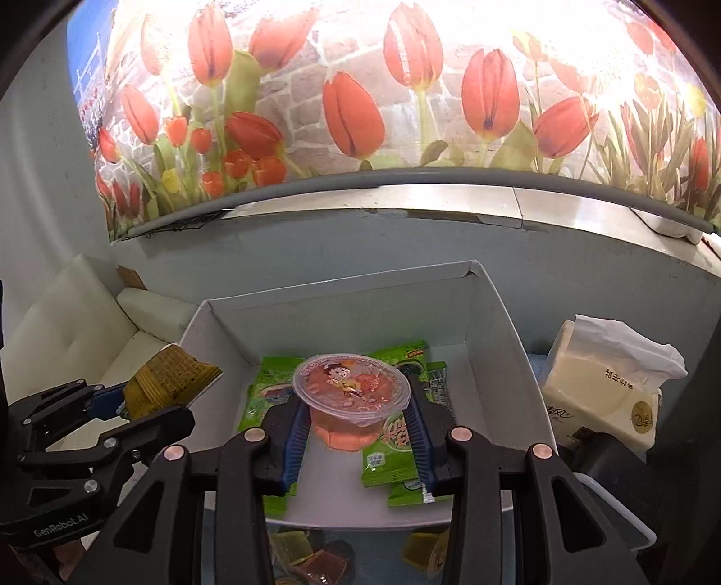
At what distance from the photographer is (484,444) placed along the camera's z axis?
70 millimetres

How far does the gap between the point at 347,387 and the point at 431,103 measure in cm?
26.2

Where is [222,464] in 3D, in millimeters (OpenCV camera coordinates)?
(-37, 43, 62)

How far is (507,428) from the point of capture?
0.584 ft

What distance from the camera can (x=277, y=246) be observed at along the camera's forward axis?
0.440m

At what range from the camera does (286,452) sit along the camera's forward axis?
7.3 cm

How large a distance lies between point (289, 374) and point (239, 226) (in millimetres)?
297

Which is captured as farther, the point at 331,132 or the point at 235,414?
the point at 235,414

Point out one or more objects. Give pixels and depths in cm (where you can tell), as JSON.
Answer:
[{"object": "pink jelly cup", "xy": [351, 396], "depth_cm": 10.2}, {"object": "tissue pack", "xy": [604, 387]}]

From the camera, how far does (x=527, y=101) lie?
167 millimetres

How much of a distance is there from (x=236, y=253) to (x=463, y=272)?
0.421 m

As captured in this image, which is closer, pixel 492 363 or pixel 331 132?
pixel 492 363

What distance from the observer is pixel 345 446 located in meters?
0.104

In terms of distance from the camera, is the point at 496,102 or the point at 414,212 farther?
the point at 414,212

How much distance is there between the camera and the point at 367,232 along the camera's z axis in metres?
0.359

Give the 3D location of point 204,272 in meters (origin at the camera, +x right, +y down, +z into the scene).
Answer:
(-0.362, -0.092, 0.588)

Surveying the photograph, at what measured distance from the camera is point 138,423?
9.1 centimetres
